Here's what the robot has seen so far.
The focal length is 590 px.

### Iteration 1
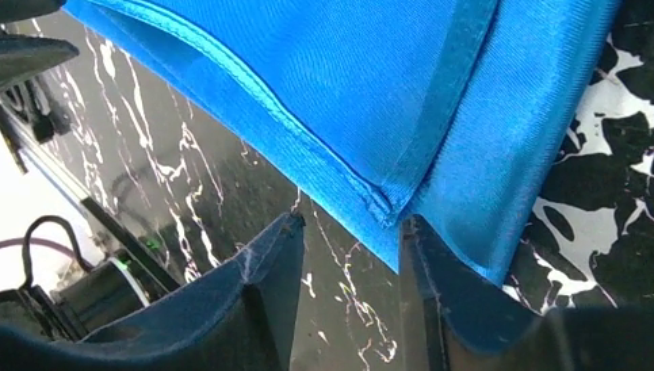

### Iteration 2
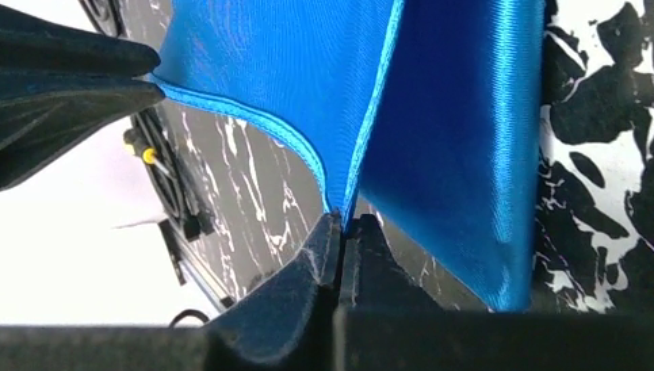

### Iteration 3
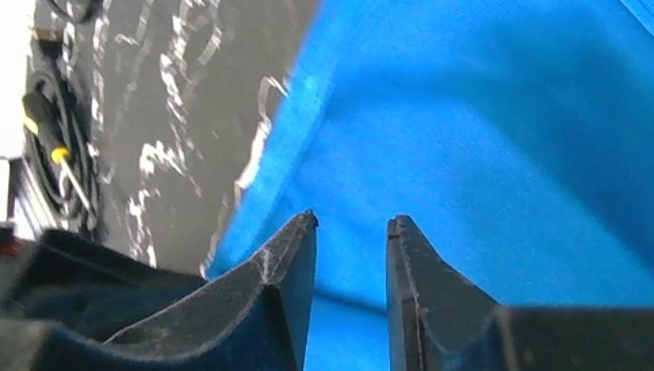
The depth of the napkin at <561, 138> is sixteen centimetres.
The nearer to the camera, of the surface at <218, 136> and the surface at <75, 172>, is the surface at <218, 136>.
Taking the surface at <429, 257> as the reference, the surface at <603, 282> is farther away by six centimetres.
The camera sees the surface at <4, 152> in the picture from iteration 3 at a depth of sixty-four centimetres.
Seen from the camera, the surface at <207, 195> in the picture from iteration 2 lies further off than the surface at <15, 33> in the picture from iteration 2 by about twenty-six centimetres.
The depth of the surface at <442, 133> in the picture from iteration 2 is fifteen centimetres.
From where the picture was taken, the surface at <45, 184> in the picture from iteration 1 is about sixty-nine centimetres away.
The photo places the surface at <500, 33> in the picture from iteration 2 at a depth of twelve centimetres.
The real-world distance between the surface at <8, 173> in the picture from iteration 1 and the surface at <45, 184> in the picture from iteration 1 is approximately five centimetres.
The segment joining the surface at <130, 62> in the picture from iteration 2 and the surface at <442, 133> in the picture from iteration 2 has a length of fifteen centimetres.
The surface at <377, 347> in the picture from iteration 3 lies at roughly twenty-four centimetres from the camera.
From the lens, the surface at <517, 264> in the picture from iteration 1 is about fifteen centimetres away.
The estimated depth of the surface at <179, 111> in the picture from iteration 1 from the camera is twenty-eight centimetres.
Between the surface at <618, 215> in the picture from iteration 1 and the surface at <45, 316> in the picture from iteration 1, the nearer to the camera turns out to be the surface at <618, 215> in the picture from iteration 1.
